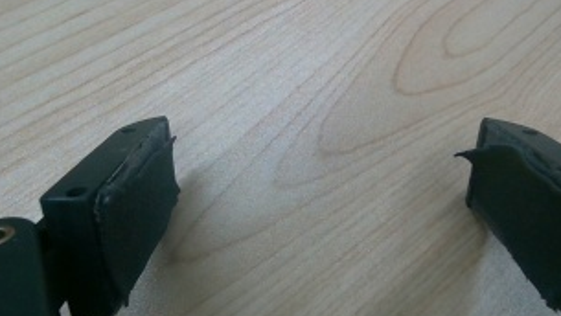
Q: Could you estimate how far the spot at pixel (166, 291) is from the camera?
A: ~9.6 centimeters.
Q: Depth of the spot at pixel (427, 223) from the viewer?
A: ~10.0 centimeters.
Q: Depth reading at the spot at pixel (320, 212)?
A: ~10.2 centimeters.
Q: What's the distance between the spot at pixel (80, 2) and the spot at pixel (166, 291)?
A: ~10.0 centimeters.
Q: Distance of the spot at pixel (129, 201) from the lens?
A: ~7.3 centimeters.
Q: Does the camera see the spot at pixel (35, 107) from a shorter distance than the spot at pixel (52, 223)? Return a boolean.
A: False
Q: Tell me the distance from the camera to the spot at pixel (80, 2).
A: ~13.3 centimeters.
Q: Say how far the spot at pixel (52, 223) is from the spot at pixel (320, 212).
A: ~6.0 centimeters.
